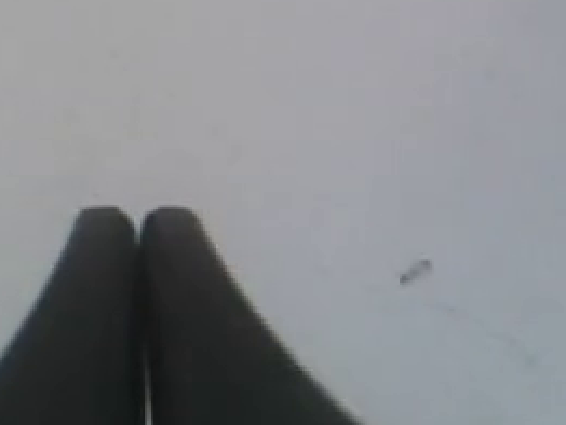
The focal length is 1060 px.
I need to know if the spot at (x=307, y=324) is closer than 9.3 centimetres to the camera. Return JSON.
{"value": false}
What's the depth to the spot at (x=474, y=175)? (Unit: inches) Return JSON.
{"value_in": 8.4}
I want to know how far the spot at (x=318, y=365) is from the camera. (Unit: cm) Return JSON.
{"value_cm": 22.3}
